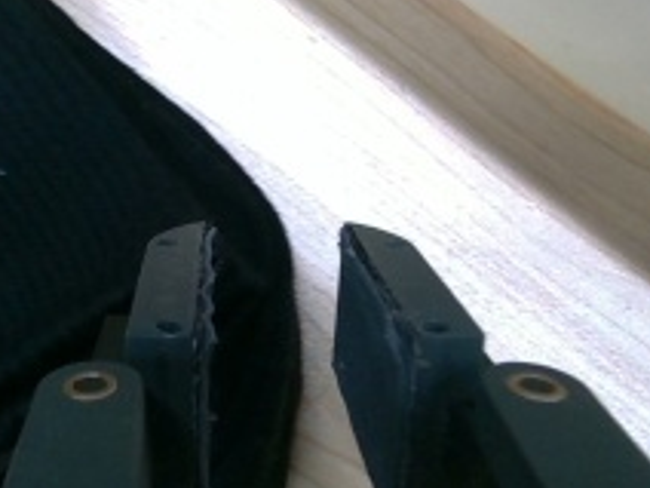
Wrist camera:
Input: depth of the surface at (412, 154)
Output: 0.148 m
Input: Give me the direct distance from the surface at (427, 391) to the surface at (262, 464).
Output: 0.060 m
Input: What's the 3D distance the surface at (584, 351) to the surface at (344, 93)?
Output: 0.072 m
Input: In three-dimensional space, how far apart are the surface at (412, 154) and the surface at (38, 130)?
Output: 0.082 m
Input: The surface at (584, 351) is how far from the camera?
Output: 0.139 m
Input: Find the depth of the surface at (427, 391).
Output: 0.074 m
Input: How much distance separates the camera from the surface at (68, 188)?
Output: 0.138 m
